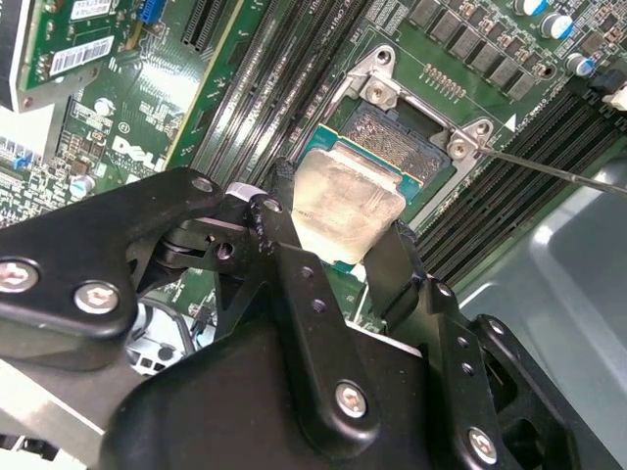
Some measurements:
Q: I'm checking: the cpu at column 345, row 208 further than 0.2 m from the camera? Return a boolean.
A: false
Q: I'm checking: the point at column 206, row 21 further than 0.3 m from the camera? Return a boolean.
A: false
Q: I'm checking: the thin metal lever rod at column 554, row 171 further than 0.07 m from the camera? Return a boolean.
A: true
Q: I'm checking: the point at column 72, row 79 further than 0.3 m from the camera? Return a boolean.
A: false
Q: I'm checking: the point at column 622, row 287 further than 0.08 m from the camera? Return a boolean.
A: true
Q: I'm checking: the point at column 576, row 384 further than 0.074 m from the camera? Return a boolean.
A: true
